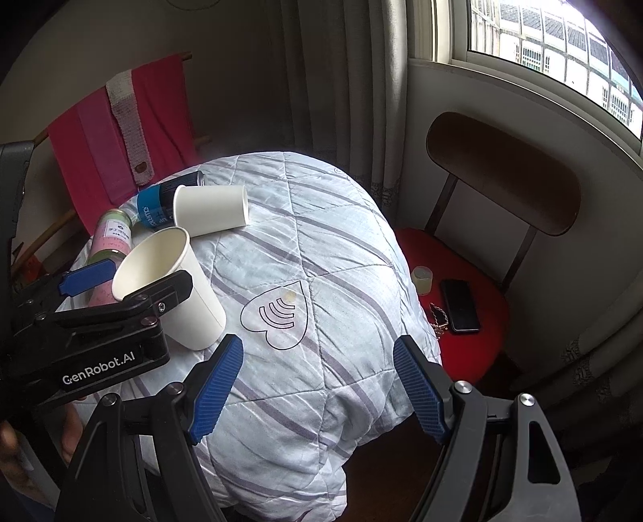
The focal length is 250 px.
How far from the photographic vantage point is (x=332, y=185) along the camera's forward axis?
35.4cm

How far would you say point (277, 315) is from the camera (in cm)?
21.0

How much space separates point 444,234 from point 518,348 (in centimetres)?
48.8

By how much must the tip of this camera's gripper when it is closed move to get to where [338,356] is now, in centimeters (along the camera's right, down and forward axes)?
(1.5, 2.7, 5.9)

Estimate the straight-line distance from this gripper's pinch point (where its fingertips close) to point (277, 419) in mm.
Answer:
80

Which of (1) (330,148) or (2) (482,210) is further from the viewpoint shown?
(1) (330,148)

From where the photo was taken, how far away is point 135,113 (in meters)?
0.670

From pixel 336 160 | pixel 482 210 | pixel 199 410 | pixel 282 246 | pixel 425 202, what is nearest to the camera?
pixel 199 410

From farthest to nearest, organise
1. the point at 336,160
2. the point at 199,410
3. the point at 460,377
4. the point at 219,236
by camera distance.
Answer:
the point at 336,160
the point at 460,377
the point at 219,236
the point at 199,410

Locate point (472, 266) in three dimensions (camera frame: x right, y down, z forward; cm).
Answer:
(42.9, -2.6, 59.2)

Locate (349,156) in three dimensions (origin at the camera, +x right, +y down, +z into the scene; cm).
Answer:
(12.7, -47.0, 89.2)

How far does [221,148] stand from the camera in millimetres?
1245

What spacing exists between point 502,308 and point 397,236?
367mm

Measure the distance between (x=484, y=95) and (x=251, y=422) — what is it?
31.53 inches

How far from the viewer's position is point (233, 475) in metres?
0.139

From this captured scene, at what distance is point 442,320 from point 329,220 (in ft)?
1.201

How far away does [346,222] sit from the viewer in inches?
11.48

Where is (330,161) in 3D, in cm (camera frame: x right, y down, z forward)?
(6.3, -52.1, 104.9)

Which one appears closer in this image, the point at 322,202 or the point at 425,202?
the point at 322,202

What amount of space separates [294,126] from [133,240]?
1011 mm

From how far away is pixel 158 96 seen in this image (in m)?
0.691

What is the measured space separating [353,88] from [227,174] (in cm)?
55.1

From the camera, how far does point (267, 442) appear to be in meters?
0.151

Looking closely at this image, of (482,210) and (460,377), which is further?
(482,210)

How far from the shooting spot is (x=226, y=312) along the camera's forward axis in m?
0.215

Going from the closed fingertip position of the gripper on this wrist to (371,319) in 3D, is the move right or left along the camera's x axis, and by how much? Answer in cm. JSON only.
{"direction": "right", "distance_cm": 4.7}

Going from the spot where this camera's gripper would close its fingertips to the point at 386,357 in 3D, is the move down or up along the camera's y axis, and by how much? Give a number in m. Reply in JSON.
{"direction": "down", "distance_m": 0.041}
